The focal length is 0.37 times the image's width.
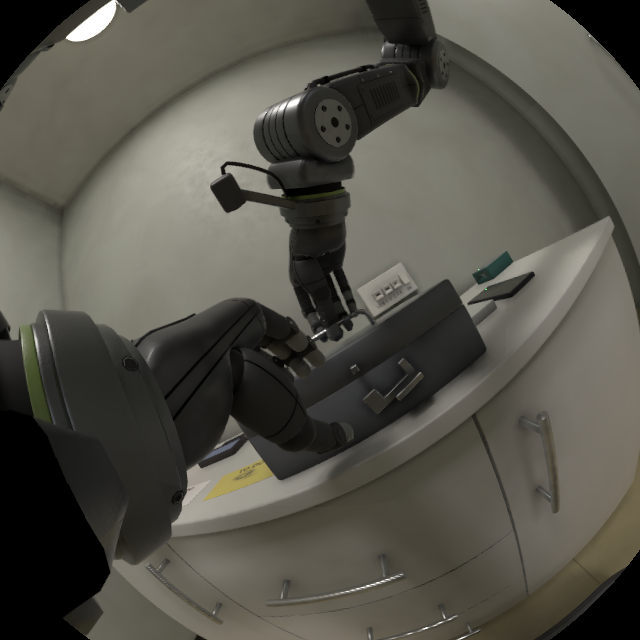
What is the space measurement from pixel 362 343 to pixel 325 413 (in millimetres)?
70

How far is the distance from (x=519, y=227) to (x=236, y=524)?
1.068 m

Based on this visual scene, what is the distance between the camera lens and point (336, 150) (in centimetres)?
15.0

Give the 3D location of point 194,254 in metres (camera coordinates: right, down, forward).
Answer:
(-0.411, -0.214, 0.683)

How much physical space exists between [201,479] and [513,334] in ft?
1.653

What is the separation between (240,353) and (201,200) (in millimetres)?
852

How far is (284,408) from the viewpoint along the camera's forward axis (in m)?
0.078

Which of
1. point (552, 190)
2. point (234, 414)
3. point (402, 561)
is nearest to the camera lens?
point (234, 414)

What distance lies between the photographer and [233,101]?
2.432ft

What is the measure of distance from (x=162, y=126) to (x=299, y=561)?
1674 mm

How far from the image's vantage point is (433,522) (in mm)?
160

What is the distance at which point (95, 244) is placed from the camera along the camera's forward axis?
74.7cm

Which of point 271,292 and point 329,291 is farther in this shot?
point 271,292

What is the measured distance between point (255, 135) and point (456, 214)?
2.318 ft

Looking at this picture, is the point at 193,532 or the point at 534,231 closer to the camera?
the point at 193,532

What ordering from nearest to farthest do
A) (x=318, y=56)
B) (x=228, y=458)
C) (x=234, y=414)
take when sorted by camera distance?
1. (x=234, y=414)
2. (x=228, y=458)
3. (x=318, y=56)

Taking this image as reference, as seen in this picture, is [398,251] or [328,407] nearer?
[328,407]

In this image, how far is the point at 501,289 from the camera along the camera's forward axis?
12.35 inches

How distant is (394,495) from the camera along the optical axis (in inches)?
6.57

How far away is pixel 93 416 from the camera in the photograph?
0.072 ft

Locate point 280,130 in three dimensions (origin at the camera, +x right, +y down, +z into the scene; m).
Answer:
(-0.029, -0.140, 0.135)

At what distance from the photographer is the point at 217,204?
27.18 inches

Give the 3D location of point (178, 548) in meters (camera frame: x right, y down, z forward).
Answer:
(-0.198, 0.319, 0.176)
